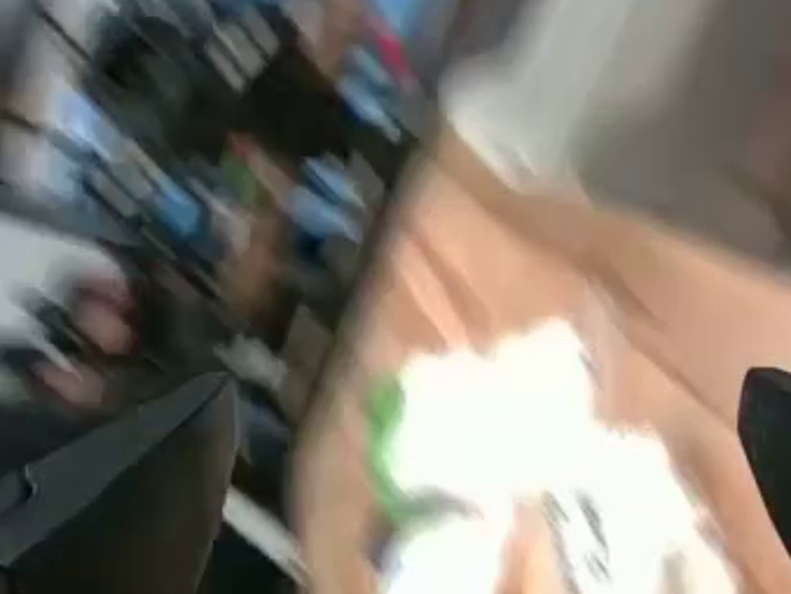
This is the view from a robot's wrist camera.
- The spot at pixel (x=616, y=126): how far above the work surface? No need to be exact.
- About 2 inches.
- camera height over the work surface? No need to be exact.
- About 8 inches.
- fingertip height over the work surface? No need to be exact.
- About 6 inches.
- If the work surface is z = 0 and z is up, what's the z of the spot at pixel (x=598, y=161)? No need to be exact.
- About 2 inches.
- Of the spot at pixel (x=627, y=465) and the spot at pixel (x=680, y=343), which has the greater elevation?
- The spot at pixel (x=627, y=465).
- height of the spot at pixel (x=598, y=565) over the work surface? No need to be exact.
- About 1 inch.
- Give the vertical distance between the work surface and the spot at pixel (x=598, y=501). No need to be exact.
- About 1 inch.
